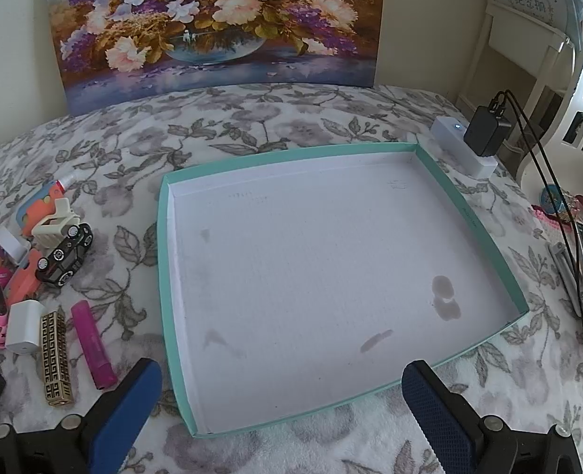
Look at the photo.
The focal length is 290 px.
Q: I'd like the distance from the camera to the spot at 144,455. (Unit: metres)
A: 0.136 metres.
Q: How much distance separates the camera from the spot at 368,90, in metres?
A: I'd say 0.470 metres.
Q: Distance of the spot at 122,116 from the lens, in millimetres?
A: 397 millimetres, roughly.
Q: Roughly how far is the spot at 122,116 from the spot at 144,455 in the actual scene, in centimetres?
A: They're about 47.7 centimetres apart.
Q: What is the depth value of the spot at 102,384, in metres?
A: The depth is 0.157 metres.
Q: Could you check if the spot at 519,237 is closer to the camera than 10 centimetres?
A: no
